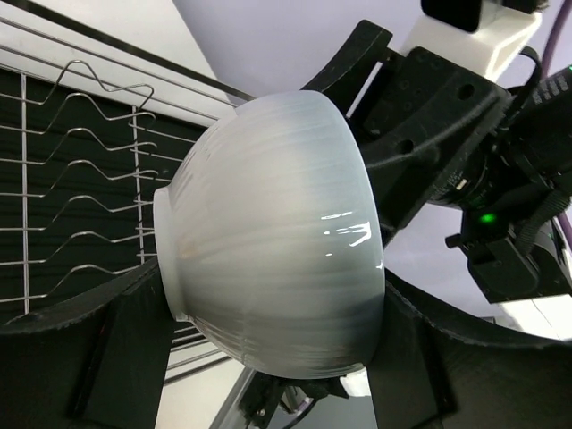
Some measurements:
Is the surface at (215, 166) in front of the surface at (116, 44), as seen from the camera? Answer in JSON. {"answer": true}
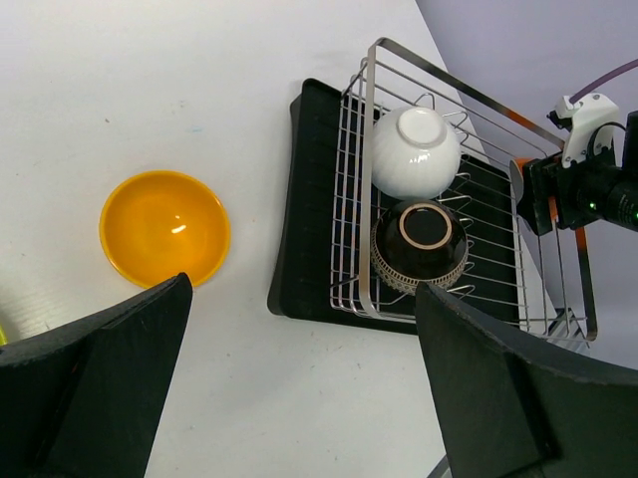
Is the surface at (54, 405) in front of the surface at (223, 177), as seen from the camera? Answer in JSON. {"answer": true}
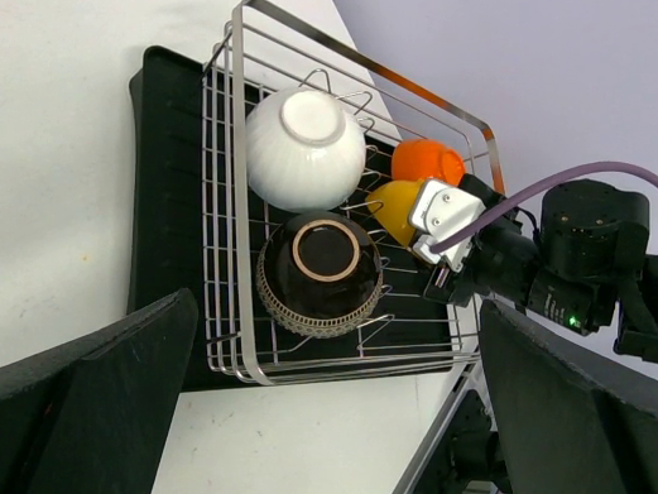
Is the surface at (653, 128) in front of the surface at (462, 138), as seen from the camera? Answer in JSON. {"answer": true}
